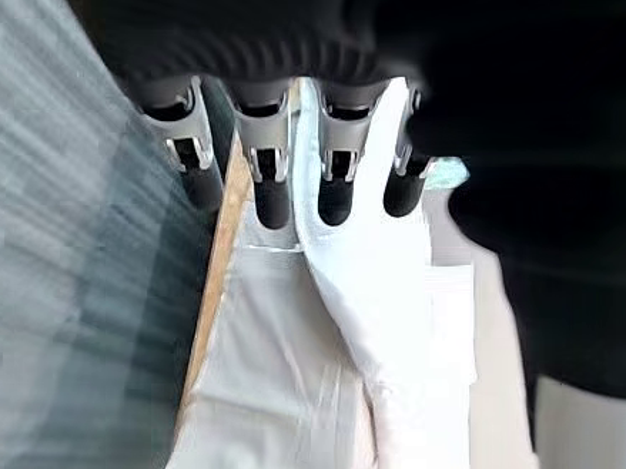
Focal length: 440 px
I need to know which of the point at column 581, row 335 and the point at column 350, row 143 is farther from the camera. point at column 350, row 143
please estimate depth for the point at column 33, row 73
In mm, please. 717
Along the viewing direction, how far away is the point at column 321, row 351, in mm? 603
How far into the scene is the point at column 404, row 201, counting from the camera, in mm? 176
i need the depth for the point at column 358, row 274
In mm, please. 600
